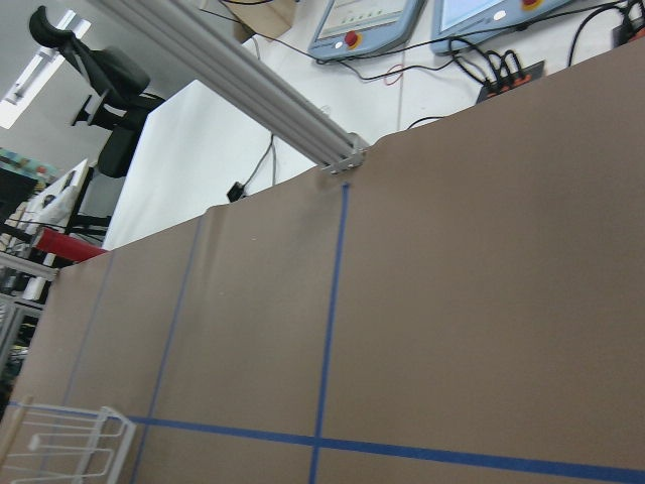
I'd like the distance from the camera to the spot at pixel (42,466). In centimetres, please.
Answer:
About 101cm
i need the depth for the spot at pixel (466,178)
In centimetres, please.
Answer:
About 57cm
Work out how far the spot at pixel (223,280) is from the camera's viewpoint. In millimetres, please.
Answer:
About 895mm
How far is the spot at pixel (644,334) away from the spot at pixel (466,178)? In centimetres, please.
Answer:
About 26cm
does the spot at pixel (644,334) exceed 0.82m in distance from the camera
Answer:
No
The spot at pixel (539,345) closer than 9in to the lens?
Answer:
No
